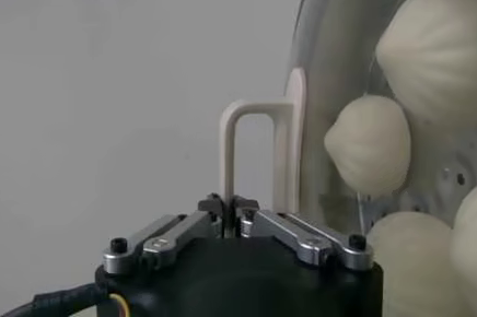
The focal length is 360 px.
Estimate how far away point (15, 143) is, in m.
0.527
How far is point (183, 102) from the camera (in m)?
0.514
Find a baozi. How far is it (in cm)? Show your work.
Location: (369, 137)
Edges: (336, 167), (408, 126)
Apparent size = √((408 - 336)² + (167 - 126)²) = 83 px
Real size ≈ 6.0 cm
Distance from the camera = focal length · real size / apparent size = 360 · 6.0 / 83 = 26.0 cm
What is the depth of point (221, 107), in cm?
51.5
